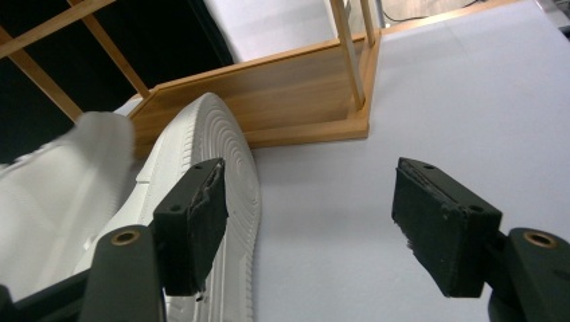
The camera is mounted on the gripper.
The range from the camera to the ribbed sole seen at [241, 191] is 0.24 meters.
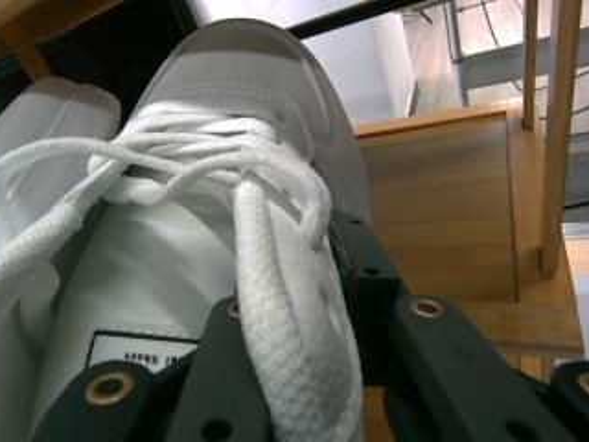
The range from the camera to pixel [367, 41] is 1.66 meters.
